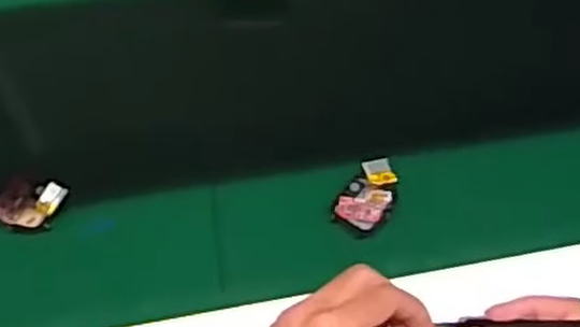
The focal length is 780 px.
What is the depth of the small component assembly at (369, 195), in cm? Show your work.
Opposite edges: (388, 158), (341, 222)
Real span ≈ 5.7 cm
Span in pixels = √((388 - 341)² + (222 - 158)²) = 79 px
Distance from the camera = focal length × real span / span in pixels = 780 × 5.7 / 79 = 56.3 cm
